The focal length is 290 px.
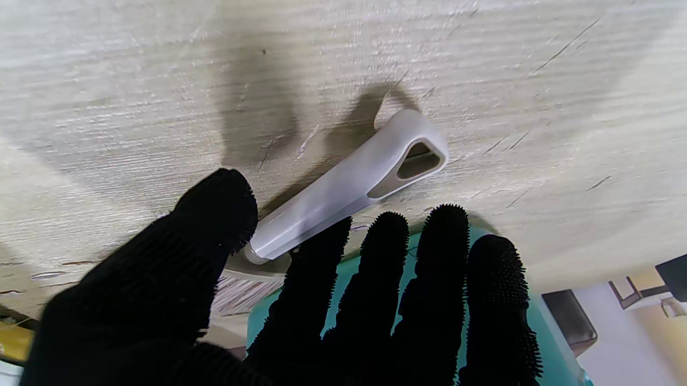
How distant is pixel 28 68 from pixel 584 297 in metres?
0.762

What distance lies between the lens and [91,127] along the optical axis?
85 millimetres

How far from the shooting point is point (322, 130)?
0.101 metres

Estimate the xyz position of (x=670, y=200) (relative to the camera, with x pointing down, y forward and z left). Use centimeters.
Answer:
(-0.3, 22.2, -25.8)

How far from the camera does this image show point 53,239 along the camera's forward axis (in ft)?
0.438

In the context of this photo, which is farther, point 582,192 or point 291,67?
point 582,192

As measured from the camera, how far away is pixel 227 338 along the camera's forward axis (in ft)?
1.296

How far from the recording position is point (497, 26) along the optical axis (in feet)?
0.254

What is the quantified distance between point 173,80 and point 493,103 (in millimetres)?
101

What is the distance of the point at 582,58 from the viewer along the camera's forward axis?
0.298 ft

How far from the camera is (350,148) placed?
0.112 metres

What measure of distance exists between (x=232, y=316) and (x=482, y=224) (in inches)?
9.85

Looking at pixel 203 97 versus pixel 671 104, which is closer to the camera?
pixel 203 97

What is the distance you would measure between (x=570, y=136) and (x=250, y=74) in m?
0.134

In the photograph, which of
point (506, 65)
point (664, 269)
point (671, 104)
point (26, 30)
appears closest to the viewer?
point (26, 30)

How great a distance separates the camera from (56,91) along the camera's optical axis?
74mm

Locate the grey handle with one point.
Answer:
(348, 185)

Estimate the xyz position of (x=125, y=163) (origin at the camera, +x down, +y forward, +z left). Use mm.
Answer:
(-14, 99, 72)
